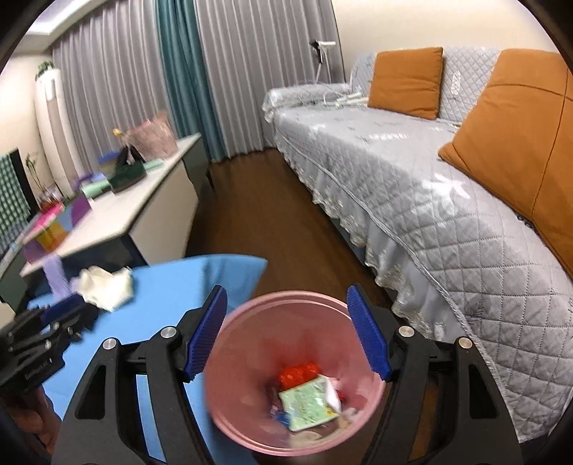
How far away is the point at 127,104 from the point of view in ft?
4.69

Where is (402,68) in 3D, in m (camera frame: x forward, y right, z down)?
(0.747, 0.583, -0.837)

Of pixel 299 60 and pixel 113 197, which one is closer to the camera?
pixel 113 197

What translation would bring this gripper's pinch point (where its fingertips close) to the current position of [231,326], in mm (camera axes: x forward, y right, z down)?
(184, -87, 106)

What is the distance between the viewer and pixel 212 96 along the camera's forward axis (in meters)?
1.65

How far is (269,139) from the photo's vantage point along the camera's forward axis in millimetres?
2046

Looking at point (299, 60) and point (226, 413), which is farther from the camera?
point (299, 60)

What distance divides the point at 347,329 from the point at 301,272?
44.4cm

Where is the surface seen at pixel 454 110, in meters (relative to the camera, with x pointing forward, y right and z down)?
(0.631, 0.738, -0.545)

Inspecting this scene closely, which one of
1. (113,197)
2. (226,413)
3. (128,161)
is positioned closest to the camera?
(226,413)

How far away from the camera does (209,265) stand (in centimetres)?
39.0

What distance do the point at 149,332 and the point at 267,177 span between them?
1.34m

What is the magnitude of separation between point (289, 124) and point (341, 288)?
0.83m

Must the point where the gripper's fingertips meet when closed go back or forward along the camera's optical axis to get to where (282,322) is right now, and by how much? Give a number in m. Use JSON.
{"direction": "forward", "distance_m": 0.224}

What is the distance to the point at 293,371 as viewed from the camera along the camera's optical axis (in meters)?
0.41

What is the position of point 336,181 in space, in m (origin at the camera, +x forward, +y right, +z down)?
(0.627, 0.149, -0.157)

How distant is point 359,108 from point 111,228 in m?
1.28

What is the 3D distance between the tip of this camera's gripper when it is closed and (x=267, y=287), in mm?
605

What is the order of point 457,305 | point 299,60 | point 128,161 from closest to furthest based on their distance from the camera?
point 457,305, point 128,161, point 299,60

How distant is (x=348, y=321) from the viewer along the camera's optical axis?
301mm

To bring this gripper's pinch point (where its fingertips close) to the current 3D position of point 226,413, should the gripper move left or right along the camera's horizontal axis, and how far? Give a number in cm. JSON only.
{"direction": "left", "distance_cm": 8.1}

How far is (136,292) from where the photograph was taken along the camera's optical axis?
335 mm

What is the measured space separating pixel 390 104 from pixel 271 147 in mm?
1407

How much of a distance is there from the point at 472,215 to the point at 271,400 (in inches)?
20.17

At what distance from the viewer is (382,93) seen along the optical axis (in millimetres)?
932

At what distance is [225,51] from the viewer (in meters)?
1.43

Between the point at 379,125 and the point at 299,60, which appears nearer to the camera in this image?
the point at 379,125
